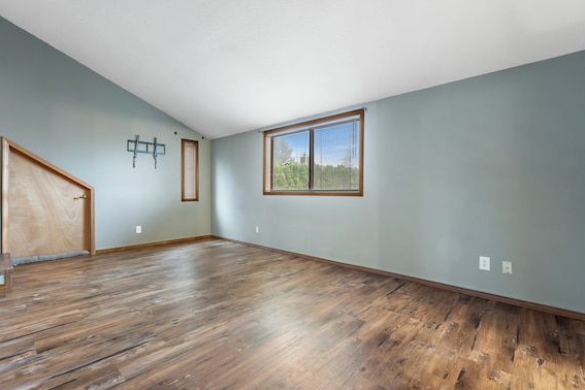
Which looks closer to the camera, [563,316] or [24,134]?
[563,316]

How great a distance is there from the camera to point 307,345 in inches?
70.8

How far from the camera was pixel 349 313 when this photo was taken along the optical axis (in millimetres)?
2286

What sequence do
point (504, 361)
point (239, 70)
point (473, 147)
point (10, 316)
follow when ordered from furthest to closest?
point (239, 70), point (473, 147), point (10, 316), point (504, 361)

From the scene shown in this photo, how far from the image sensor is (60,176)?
4.07m

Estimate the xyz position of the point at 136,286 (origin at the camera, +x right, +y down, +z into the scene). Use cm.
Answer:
(-167, 98, 285)

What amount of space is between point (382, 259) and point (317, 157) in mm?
1761

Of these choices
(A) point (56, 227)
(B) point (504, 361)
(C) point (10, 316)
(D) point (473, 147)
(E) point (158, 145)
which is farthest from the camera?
(E) point (158, 145)

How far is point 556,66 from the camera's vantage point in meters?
2.37

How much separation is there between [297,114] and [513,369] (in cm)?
358

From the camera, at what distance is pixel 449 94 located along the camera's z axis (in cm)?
290

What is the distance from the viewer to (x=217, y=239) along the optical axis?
5.65m

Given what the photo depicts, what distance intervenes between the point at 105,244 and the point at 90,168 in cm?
125

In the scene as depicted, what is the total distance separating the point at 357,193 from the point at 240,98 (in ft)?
7.21

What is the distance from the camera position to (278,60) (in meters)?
3.10

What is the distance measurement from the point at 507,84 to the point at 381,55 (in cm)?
119

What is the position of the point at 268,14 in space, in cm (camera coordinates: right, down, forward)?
(-23, -168, 254)

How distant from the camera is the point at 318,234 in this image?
4.05 meters

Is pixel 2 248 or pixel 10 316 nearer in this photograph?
pixel 10 316

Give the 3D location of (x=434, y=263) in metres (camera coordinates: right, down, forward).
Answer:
(1.54, 0.74, 2.96)

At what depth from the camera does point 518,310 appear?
7.94 feet

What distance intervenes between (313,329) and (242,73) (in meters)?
3.05
